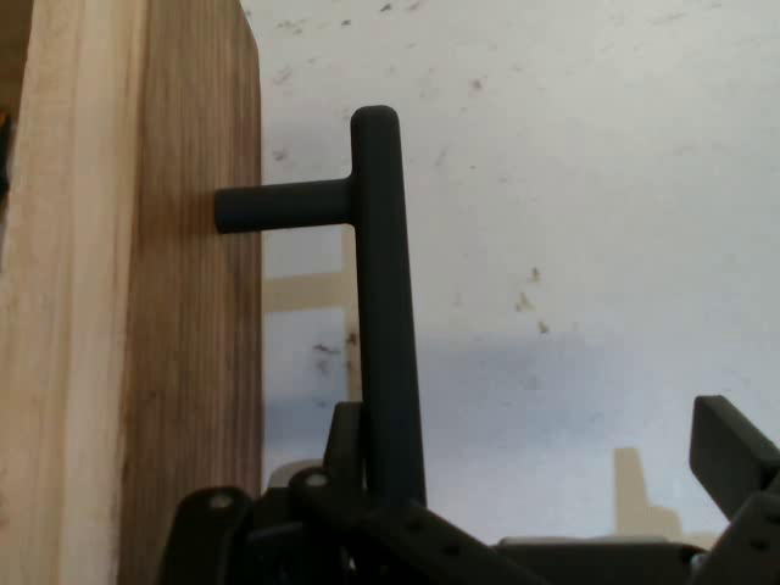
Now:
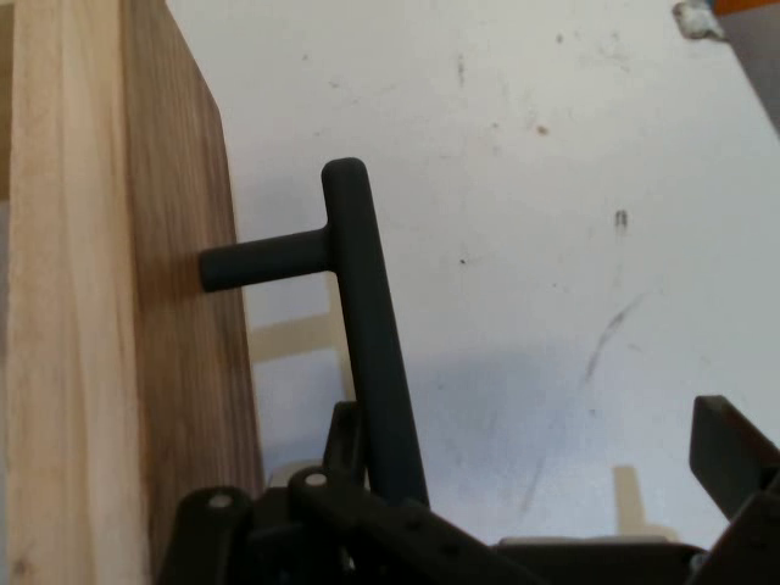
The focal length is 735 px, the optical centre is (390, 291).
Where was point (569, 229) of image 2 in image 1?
out of view
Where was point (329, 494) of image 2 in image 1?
on the gripper
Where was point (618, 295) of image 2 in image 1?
out of view
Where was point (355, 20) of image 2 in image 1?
out of view
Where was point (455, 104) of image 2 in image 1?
out of view
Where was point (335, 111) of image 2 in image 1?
[652, 25]
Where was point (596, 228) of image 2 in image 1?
out of view
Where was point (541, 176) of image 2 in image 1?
out of view
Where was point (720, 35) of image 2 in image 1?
out of view
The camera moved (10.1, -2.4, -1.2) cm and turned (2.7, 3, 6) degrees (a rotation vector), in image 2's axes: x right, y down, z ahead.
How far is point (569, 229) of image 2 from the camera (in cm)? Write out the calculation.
Match in image 1: out of view, so can't triangulate
Depth by eye ~ 28.6 cm
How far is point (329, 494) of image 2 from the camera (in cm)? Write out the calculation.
Match in image 1: it moves with the camera, so can't triangulate
Depth by eye ~ 12.4 cm
